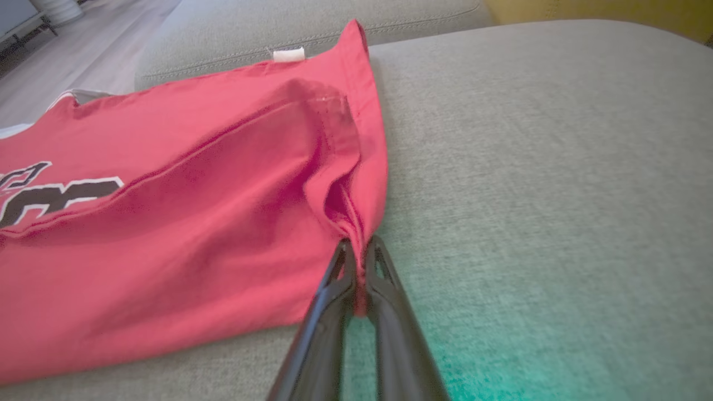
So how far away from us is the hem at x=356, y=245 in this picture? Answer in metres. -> around 0.098 m
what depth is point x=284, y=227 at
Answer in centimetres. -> around 11.3 cm
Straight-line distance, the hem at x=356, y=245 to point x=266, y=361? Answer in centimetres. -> around 4.9 cm
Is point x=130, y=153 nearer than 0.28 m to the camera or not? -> yes
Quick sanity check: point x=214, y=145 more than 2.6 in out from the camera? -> yes
